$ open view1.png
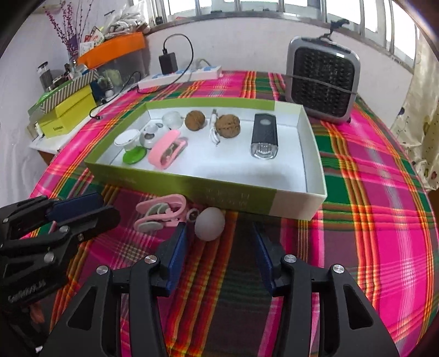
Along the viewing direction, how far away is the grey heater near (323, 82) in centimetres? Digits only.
17.5
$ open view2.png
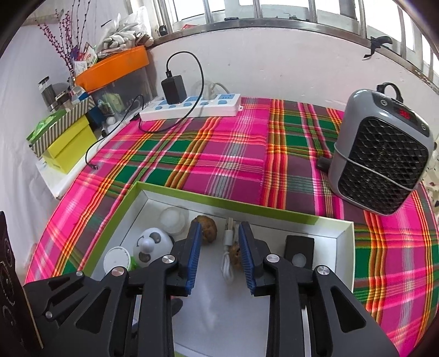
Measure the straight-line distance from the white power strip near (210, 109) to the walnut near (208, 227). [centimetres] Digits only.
26.3
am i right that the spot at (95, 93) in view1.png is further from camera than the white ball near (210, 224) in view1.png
yes
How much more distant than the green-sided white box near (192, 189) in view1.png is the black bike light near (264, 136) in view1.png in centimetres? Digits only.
3.5
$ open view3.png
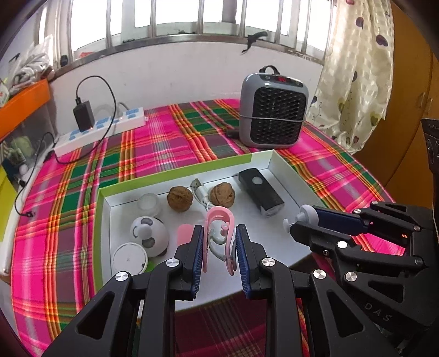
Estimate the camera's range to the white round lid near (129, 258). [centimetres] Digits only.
11.6
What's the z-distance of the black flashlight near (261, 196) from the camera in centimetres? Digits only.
18.7
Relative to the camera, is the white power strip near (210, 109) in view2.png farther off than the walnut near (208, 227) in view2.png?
yes
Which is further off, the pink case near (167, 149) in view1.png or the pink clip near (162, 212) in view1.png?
pink case
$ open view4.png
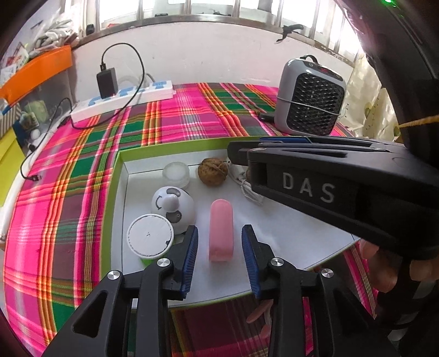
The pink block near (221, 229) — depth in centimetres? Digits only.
12.0
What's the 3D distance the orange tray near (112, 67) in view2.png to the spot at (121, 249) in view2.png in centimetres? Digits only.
46.3
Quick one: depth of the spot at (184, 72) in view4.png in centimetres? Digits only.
41.2
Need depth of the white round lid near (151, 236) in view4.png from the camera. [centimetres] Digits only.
10.2
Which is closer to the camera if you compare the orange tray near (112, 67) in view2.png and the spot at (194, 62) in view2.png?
orange tray near (112, 67) in view2.png
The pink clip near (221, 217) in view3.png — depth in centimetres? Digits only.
12.2
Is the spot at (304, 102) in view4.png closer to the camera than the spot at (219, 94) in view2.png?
yes
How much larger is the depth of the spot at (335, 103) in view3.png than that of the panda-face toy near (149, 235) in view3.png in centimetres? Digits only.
39.2
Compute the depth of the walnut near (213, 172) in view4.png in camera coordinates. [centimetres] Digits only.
16.2
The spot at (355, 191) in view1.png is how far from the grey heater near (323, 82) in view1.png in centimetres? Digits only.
15.8
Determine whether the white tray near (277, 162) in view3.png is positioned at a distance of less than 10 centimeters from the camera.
no
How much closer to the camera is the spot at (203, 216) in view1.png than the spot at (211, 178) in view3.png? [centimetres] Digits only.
10.6
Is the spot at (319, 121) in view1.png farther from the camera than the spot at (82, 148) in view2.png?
no
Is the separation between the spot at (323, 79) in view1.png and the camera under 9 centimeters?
no
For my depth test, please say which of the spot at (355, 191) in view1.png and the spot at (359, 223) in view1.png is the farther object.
spot at (355, 191) in view1.png
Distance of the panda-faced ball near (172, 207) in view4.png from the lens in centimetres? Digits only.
13.1
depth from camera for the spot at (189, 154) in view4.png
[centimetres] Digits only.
17.7
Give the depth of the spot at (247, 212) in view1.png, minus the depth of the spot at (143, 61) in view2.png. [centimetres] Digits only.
-25.3
